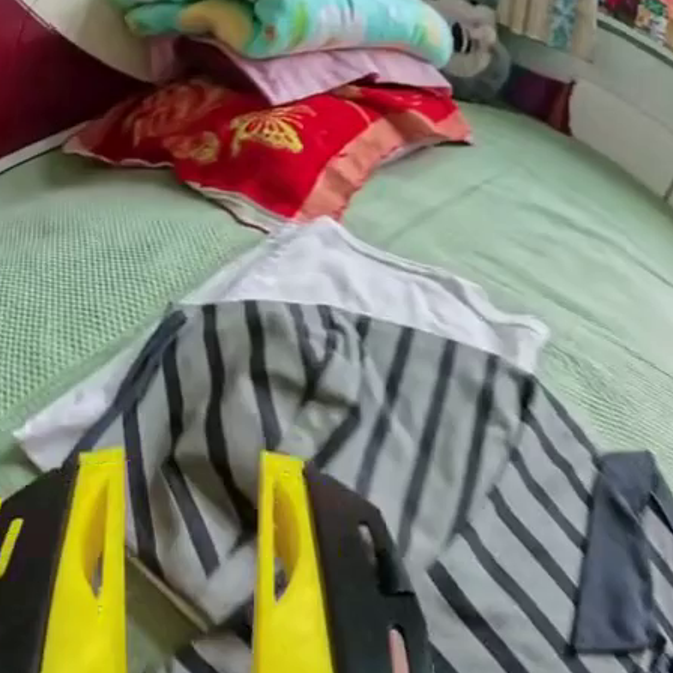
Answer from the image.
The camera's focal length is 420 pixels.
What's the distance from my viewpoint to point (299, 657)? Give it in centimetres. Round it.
roughly 6 centimetres
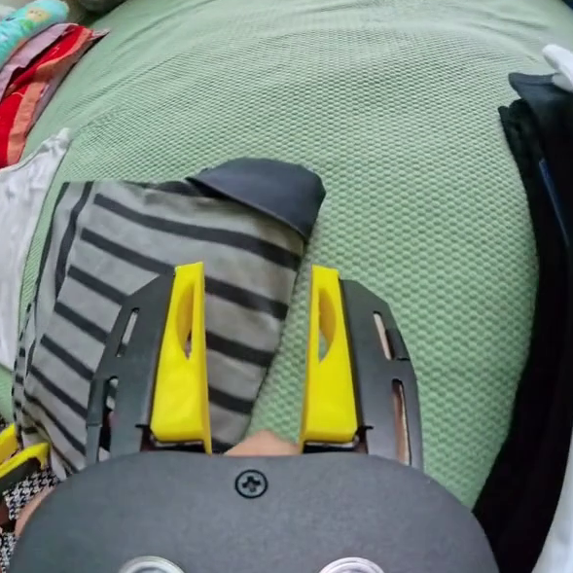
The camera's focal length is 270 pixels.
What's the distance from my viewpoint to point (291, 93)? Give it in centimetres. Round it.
roughly 24 centimetres
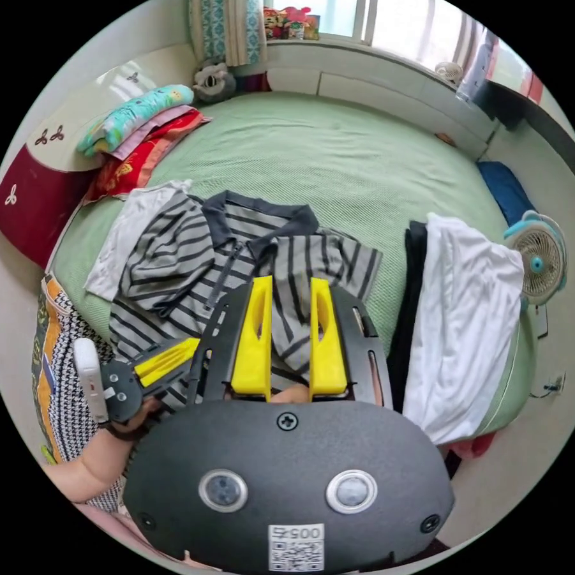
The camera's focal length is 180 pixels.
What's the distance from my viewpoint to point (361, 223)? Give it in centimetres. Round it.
roughly 36 centimetres
